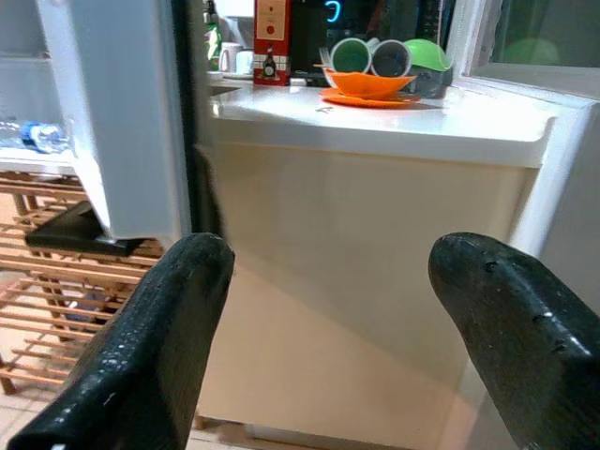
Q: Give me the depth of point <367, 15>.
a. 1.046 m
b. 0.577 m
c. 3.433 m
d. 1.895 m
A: a.
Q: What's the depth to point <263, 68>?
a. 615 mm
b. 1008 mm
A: b.
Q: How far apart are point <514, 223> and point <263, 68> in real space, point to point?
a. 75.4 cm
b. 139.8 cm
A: a.
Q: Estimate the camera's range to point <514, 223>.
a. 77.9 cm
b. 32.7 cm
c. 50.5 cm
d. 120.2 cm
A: c.
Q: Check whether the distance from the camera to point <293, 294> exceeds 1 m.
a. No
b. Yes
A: a.
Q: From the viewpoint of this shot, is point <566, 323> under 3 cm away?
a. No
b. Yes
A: a.
